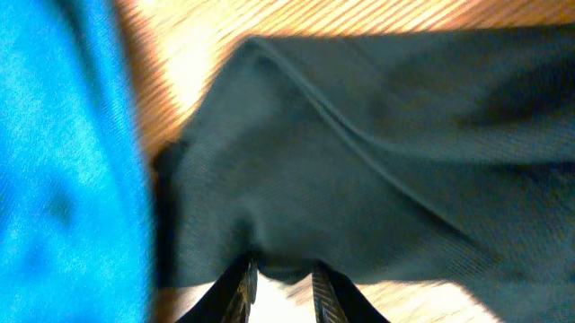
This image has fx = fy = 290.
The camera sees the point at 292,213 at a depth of 3.9 in.
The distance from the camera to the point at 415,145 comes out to 3.5 in.
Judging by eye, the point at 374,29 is 3.6 in from the camera.
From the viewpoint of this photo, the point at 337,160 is 3.7 in away.
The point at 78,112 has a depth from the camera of 3.8 in.
